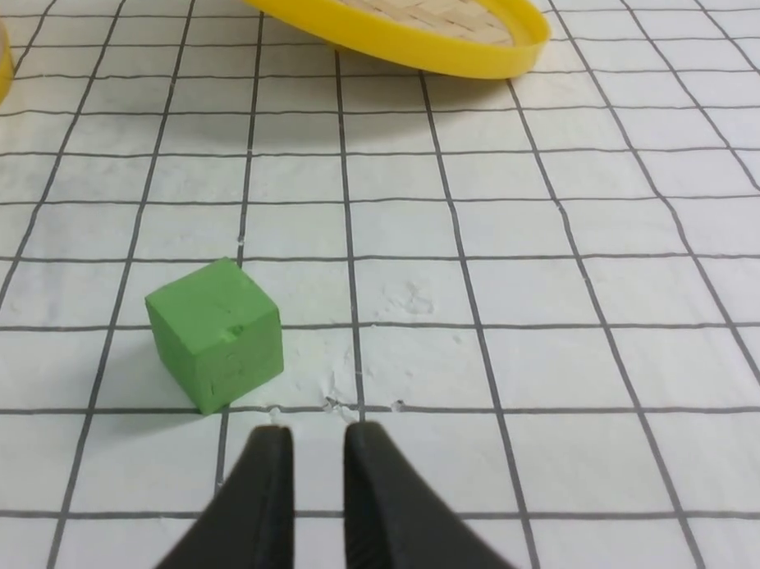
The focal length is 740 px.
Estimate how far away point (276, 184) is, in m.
0.363
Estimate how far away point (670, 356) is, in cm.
28.0
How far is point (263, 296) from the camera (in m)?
0.256
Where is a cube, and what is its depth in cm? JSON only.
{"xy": [214, 333], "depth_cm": 24.4}
